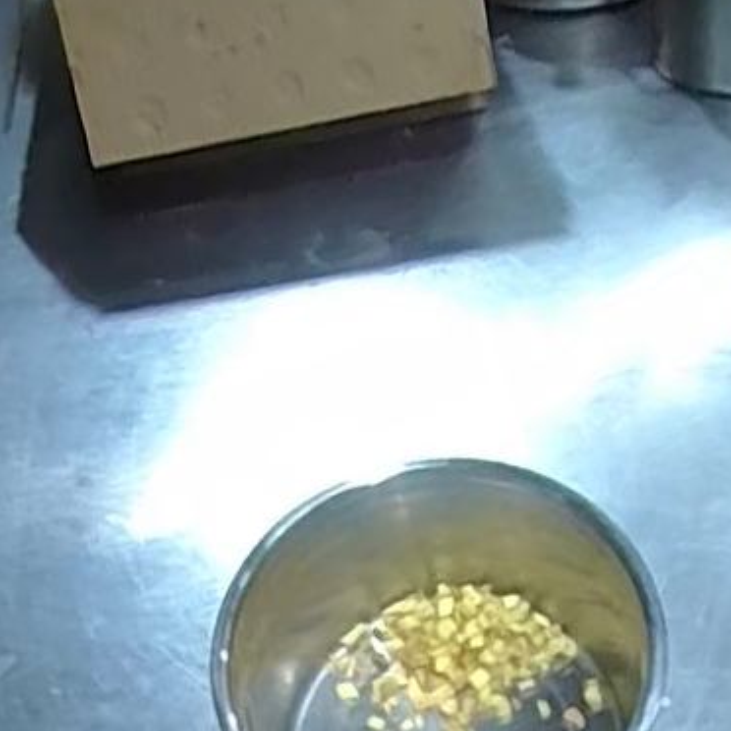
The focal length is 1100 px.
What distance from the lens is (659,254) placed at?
75.5 centimetres

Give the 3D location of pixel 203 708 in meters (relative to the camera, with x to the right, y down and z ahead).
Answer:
(-0.078, 0.164, 0.537)

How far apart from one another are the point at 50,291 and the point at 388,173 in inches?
10.79

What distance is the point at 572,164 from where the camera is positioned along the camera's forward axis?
33.48 inches

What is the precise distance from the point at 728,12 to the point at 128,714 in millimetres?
703

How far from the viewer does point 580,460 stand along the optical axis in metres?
0.62

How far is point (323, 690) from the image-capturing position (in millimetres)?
534

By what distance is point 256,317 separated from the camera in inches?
29.65

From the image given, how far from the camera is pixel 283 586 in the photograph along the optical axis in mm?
559

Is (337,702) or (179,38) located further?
(179,38)

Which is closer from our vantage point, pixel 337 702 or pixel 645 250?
pixel 337 702

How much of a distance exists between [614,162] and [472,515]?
0.41m

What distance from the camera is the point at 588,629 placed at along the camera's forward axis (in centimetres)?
55.0

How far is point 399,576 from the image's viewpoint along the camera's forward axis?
56.0 cm

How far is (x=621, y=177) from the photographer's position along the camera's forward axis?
0.83 metres

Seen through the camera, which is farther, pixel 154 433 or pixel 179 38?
pixel 179 38

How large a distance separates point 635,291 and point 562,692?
11.78 inches

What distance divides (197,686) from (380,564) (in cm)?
10.7

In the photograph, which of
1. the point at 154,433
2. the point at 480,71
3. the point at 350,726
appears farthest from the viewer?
the point at 480,71

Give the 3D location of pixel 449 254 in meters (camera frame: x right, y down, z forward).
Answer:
(0.060, -0.080, 0.784)

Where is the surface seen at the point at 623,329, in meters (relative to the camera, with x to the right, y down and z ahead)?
(0.165, -0.023, 0.693)

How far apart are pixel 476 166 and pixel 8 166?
1.273 ft

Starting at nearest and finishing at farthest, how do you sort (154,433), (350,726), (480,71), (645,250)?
(350,726)
(154,433)
(645,250)
(480,71)
